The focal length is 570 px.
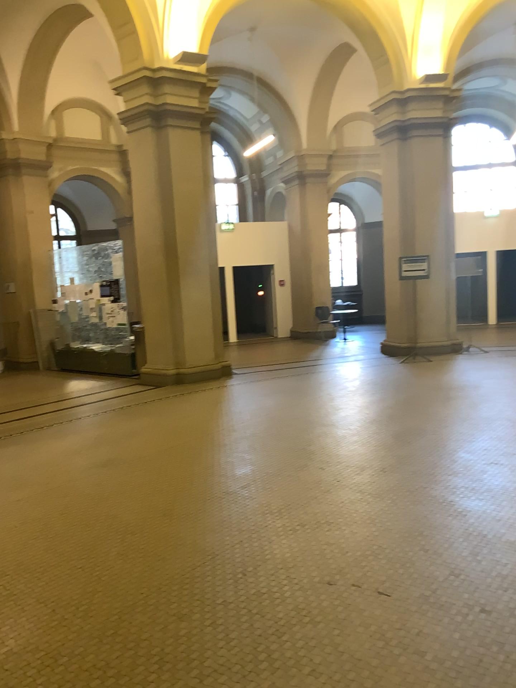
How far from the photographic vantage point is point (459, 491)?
3902 mm

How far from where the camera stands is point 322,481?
14.0ft

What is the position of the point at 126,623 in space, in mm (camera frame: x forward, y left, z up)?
(2619, 599, -1318)

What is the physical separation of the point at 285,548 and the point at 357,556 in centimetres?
41

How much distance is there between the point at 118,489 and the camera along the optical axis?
14.1 feet

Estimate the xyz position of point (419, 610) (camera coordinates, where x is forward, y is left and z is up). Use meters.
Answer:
(2.59, -0.74, -1.24)

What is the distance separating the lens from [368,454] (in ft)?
15.7

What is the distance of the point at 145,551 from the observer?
3303mm

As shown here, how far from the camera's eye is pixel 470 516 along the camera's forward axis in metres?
3.53

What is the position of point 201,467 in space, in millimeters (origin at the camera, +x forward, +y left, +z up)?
(4699, 455, -1081)

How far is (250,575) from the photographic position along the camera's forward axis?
9.78 feet

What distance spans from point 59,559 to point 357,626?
175cm

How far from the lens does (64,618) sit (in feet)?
8.80

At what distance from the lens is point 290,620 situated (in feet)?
8.44
